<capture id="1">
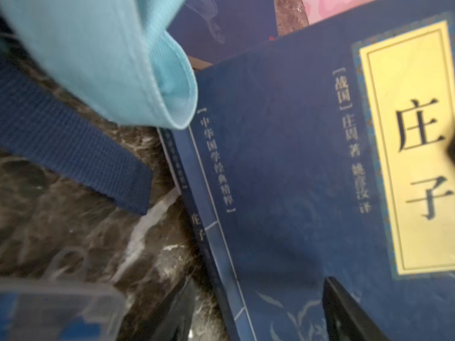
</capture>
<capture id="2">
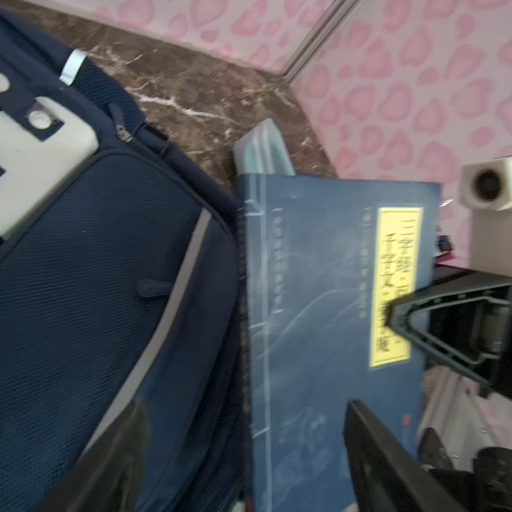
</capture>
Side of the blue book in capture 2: right.
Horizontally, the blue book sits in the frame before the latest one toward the right.
